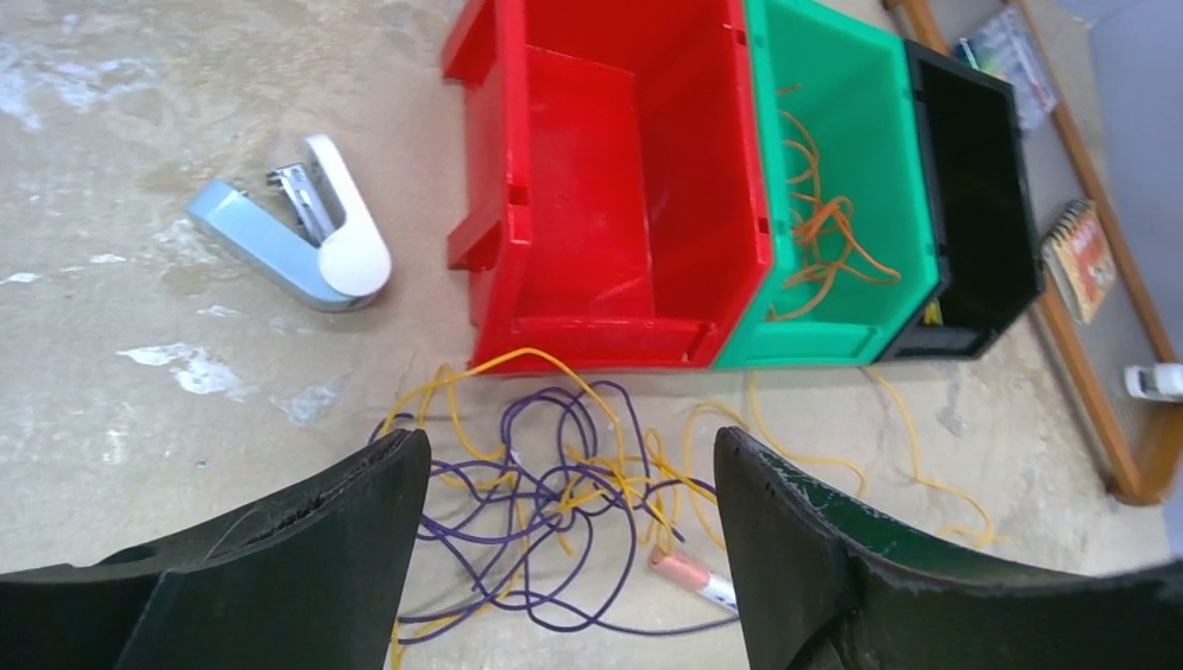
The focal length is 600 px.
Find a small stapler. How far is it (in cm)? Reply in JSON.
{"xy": [327, 264], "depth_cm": 21.7}
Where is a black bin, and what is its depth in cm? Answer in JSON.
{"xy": [967, 119], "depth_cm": 39.9}
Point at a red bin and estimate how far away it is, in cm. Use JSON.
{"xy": [610, 243], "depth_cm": 31.0}
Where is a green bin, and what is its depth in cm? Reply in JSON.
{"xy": [823, 55], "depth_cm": 32.9}
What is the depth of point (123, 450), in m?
0.201
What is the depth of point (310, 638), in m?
0.087
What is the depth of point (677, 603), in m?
0.301
